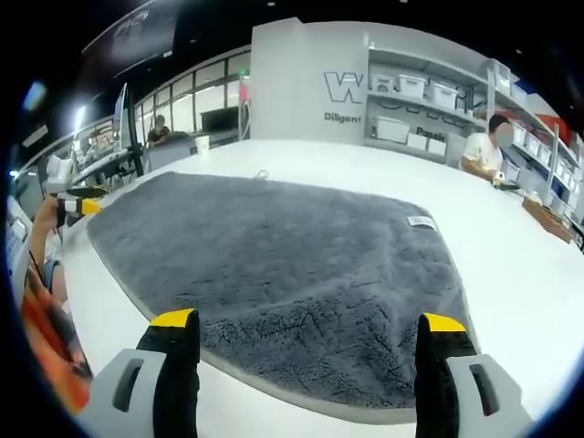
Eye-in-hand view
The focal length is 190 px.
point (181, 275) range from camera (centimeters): 16.8
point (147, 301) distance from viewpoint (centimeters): 13.2
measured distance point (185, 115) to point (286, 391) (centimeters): 540.4
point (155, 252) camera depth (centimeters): 19.4
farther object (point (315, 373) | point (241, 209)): point (241, 209)
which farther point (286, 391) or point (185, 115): point (185, 115)
